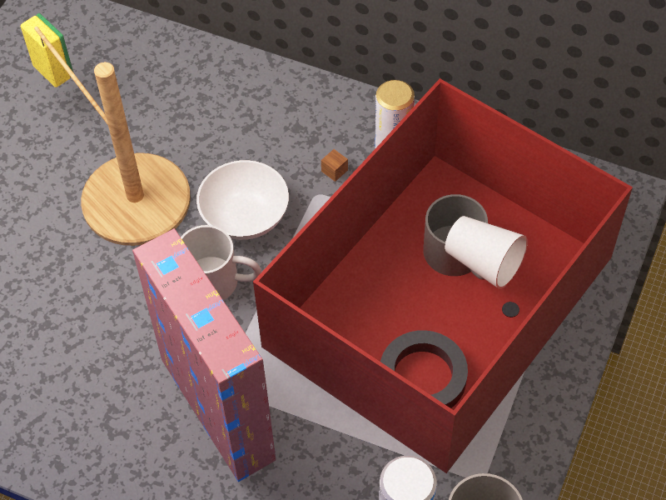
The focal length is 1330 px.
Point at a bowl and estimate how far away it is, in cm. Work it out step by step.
Pixel: (243, 199)
Edge pixels: (206, 176), (279, 219)
Size in the image = √((279 − 206)² + (219 − 176)²) = 85 px
Physical size ≈ 12.0 cm
Distance from the camera = focal length × physical size ÷ size in the image = 1330 × 12.0 ÷ 85 = 187.8 cm
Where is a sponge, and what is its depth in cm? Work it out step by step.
Pixel: (44, 53)
Edge pixels: (36, 14), (59, 85)
Size in the image = √((59 − 36)² + (85 − 14)²) = 75 px
Physical size ≈ 10.3 cm
Distance from the camera = focal length × physical size ÷ size in the image = 1330 × 10.3 ÷ 75 = 182.7 cm
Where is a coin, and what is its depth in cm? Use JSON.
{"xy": [510, 309], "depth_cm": 179.9}
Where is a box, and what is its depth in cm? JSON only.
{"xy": [207, 354], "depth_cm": 146.5}
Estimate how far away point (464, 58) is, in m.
2.059
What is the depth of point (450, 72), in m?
2.099
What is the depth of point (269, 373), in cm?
175.9
